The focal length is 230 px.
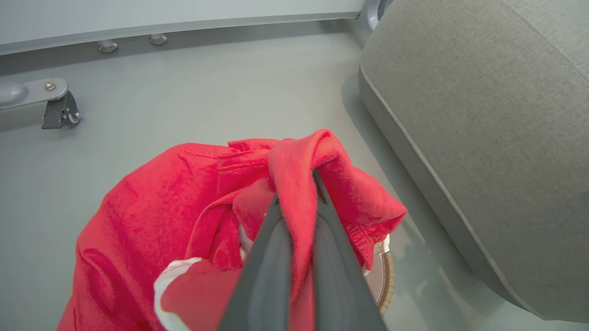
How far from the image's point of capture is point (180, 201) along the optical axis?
229 millimetres

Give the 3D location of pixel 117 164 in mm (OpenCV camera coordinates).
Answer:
(-314, 14, 385)

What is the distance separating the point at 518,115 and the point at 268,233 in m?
0.343

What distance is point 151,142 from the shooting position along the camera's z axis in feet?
1.364

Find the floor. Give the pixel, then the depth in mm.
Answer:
(207, 91), 493 mm

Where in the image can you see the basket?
(388,284)

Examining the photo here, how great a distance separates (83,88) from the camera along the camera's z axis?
0.431m

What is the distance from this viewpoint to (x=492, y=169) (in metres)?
0.297

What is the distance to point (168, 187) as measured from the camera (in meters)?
0.231

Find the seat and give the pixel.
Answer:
[483, 138]

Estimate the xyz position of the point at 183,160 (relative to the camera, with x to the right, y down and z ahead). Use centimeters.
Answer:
(-12.3, 0.4, 24.6)

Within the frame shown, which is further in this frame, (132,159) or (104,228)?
(132,159)

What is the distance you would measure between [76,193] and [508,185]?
642 mm

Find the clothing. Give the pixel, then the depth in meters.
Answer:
[152,216], 0.215 meters

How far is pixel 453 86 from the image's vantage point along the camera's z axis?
313mm

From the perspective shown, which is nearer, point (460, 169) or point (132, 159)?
point (460, 169)

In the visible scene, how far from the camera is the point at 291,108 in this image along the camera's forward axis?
52.5 centimetres

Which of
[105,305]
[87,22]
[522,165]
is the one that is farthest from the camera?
[87,22]

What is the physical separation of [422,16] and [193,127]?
1.445 feet

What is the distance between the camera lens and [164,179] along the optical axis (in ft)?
0.763

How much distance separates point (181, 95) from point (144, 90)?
7.6 centimetres
